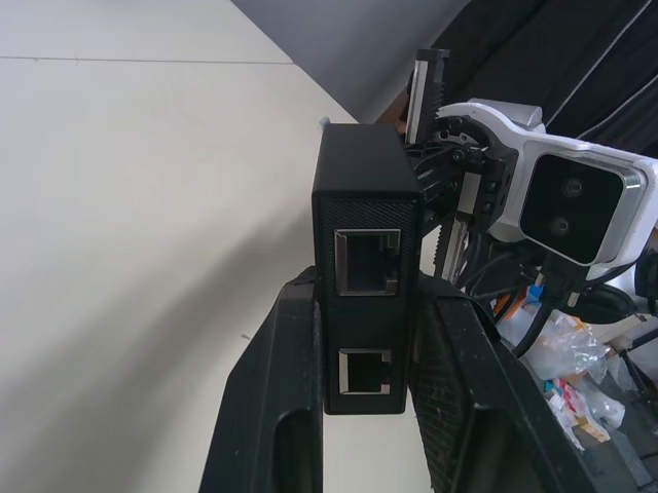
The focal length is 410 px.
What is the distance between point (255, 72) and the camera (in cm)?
50.2

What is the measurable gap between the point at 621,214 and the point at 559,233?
2.4cm

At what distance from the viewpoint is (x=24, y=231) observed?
190 mm

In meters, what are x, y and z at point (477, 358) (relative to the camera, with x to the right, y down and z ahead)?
(0.023, 0.017, 0.063)

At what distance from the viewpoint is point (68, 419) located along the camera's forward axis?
154 mm

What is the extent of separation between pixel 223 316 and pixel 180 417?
0.209ft

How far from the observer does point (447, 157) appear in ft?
0.553

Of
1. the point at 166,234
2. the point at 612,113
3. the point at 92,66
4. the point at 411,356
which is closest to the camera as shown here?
the point at 411,356

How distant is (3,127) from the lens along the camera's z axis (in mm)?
217

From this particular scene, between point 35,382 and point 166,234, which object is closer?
point 35,382

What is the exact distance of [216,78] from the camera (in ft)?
1.376

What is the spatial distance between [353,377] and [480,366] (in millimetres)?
35

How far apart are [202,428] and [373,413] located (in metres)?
0.122

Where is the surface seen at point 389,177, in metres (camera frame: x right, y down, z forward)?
(0.012, -0.014, 0.080)

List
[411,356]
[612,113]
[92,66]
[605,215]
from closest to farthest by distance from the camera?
[411,356]
[605,215]
[92,66]
[612,113]

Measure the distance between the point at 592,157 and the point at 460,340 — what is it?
121 millimetres

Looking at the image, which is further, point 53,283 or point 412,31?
point 412,31

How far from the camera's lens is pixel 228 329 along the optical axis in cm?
23.0

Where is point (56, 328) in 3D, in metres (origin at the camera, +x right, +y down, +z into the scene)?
(-0.117, 0.034, 0.172)

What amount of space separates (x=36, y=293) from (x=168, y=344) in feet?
0.202

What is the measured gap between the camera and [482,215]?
16.9 cm

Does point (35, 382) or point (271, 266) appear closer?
point (35, 382)

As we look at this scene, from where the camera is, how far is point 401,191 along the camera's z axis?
75 mm
